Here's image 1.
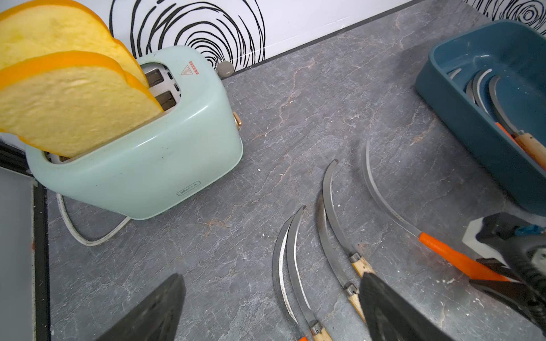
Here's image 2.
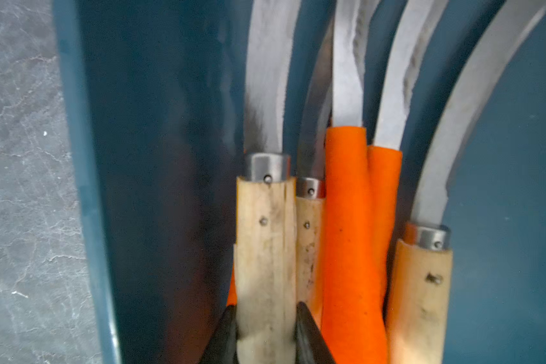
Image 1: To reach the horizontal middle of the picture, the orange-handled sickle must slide left.
